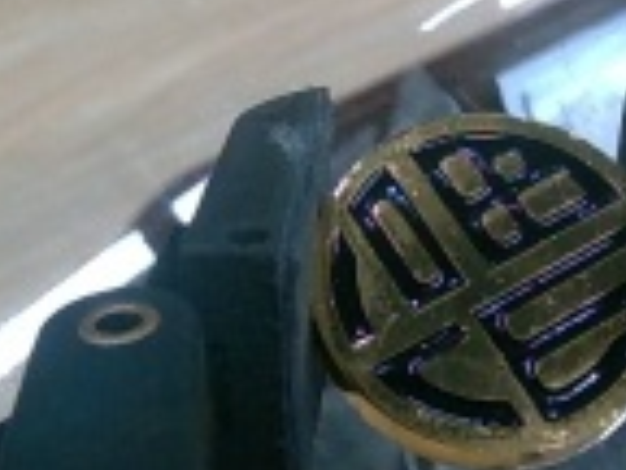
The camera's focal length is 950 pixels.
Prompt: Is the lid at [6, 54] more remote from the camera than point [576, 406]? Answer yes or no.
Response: Yes

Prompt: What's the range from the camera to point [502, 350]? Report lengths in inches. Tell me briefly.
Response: From the viewpoint of this photo, point [502, 350] is 3.4 inches away.

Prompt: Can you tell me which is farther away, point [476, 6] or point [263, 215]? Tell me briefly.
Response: Of point [476, 6] and point [263, 215], the camera is farther from point [476, 6].

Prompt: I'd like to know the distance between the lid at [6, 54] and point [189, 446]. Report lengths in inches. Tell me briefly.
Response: Measured in 3D, the distance from the lid at [6, 54] to point [189, 446] is 13.6 inches.

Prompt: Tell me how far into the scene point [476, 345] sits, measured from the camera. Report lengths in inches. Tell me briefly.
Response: Relative to the camera, point [476, 345] sits at a depth of 3.4 inches.

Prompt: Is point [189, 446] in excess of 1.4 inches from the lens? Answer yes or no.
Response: Yes

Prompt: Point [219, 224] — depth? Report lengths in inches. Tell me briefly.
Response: Point [219, 224] lies at roughly 3.2 inches from the camera.

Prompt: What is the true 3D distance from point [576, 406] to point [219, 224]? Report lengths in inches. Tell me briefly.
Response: As the crow flies, point [576, 406] to point [219, 224] is 1.4 inches.

